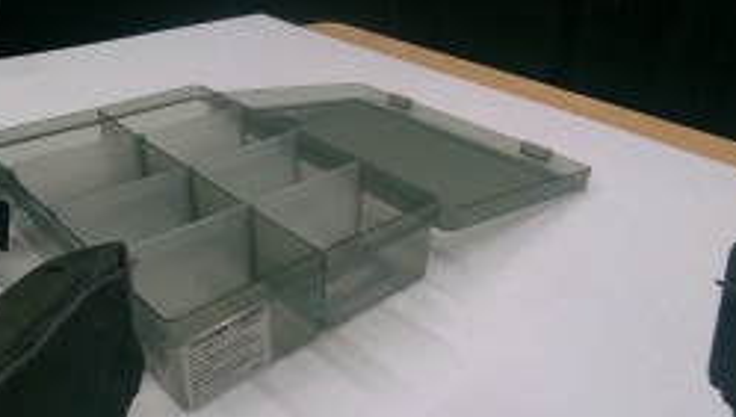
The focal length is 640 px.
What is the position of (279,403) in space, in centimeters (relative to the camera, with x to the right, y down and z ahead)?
(-3.2, 6.9, 22.6)

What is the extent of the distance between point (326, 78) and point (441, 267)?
28.1cm

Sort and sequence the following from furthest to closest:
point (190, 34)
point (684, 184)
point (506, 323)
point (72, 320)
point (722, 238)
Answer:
point (190, 34) > point (684, 184) > point (722, 238) > point (506, 323) > point (72, 320)

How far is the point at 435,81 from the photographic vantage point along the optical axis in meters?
0.54

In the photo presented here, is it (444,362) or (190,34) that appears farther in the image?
(190,34)

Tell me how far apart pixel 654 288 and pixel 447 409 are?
13.0 centimetres

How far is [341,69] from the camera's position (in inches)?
21.91

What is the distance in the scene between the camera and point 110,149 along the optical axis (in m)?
0.33

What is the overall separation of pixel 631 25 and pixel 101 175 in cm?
138.6

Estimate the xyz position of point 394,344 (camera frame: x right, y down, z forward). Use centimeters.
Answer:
(1.1, 5.4, 25.6)

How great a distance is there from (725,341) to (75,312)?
0.09 m

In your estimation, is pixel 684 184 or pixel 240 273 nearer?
pixel 240 273

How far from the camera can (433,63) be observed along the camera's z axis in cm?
60.8

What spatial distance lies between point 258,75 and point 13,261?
0.29 metres

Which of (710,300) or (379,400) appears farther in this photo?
(710,300)

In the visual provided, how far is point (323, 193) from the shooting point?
0.29 meters

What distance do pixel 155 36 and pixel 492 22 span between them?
41.02 inches

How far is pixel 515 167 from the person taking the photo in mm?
393

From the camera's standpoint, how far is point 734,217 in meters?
0.36

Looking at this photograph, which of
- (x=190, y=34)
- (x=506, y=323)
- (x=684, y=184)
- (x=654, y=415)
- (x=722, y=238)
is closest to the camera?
(x=654, y=415)

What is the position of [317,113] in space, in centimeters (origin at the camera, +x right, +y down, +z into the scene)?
(-3.5, -6.6, 45.2)

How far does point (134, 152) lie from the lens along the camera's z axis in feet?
1.09

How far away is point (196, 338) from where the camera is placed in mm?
205
